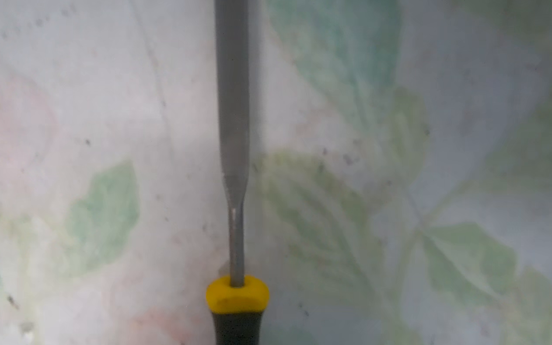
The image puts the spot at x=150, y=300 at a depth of 8 cm.
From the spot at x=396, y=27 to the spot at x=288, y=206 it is 5 cm.
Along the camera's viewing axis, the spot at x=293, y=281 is 9 cm out.
